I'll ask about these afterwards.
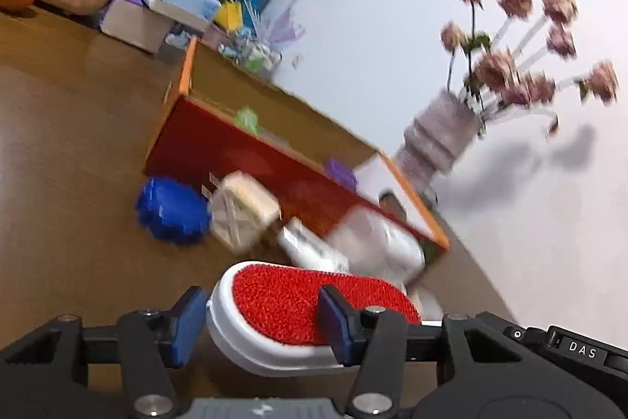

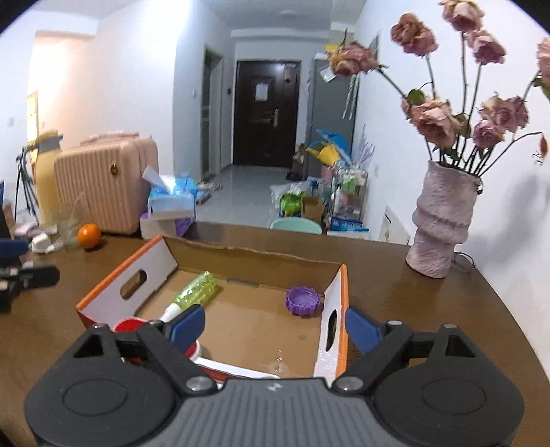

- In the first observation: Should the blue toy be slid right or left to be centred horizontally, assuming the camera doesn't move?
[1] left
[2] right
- 2
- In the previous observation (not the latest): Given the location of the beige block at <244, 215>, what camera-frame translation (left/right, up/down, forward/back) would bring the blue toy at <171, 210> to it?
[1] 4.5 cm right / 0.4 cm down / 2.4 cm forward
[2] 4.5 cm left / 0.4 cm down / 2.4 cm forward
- 1
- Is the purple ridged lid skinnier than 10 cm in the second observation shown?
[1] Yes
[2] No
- 1
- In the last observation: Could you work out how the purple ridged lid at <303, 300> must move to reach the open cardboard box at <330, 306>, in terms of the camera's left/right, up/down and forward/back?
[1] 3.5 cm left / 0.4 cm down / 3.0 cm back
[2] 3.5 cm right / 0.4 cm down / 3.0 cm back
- 2
